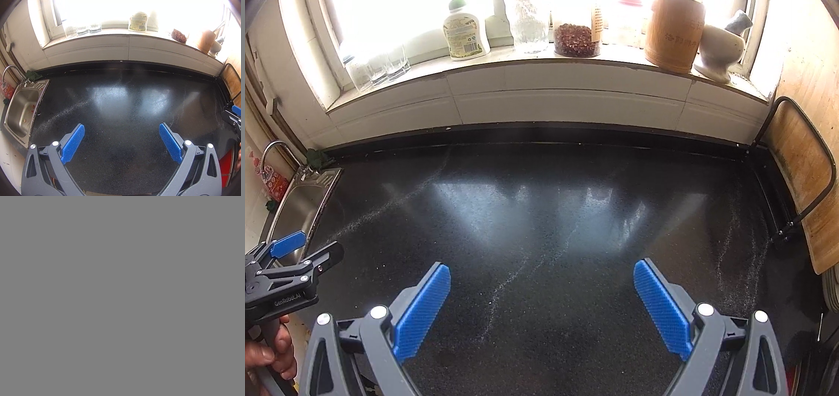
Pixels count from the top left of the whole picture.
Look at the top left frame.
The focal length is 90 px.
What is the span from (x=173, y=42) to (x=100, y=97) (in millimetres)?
388

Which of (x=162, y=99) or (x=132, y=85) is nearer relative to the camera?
(x=162, y=99)

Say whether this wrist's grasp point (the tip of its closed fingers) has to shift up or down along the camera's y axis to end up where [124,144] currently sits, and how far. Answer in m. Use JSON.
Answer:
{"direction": "down", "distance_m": 0.108}

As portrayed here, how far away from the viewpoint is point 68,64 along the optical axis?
408mm

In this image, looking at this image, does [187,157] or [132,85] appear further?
[132,85]

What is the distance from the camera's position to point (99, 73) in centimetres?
41.7

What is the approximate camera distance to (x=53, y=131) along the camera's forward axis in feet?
0.87

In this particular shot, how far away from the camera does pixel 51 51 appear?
0.33m

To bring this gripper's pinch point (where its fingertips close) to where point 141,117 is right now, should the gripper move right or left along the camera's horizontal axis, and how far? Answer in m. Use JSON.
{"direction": "right", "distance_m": 0.071}

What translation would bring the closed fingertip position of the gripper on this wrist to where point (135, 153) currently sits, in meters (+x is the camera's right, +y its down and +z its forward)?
(0.043, 0.131, 0.112)

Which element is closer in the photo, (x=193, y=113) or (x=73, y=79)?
(x=193, y=113)

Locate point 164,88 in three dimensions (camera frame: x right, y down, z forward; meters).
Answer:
(0.192, -0.044, 0.373)

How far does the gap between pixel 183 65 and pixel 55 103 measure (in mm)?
654

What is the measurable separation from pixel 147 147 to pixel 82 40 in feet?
1.53

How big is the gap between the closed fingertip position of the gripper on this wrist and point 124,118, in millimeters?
176

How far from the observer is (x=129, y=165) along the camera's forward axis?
22.2 cm

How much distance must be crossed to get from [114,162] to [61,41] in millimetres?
527

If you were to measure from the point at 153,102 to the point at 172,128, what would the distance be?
12.2 centimetres

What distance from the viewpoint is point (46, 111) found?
0.31 metres

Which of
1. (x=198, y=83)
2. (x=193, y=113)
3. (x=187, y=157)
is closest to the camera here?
(x=187, y=157)

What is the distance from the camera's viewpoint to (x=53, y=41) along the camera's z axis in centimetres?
32.7

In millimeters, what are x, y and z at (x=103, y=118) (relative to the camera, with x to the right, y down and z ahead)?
(-59, 70, 302)

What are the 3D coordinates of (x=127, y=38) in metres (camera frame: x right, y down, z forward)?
(0.026, -0.236, 0.313)

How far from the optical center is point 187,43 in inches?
11.92

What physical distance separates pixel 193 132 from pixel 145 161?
0.726ft

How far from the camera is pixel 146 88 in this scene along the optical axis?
0.37 m

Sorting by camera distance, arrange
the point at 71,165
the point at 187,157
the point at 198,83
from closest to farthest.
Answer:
the point at 187,157
the point at 71,165
the point at 198,83
